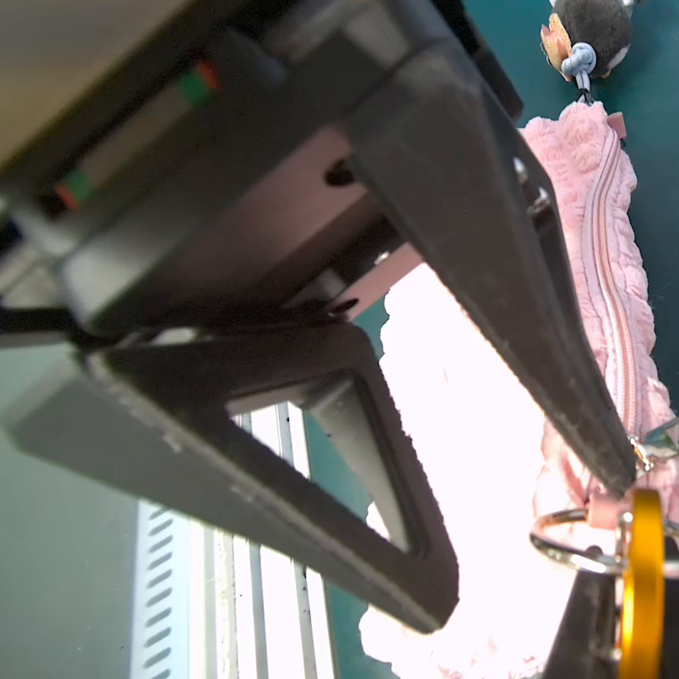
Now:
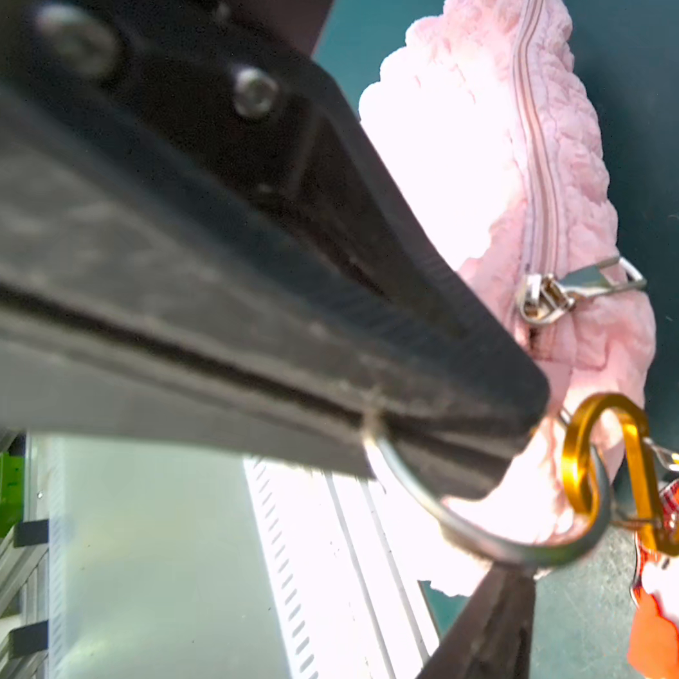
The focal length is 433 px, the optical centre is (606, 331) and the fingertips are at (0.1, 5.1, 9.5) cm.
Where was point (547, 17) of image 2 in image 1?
[620, 174]
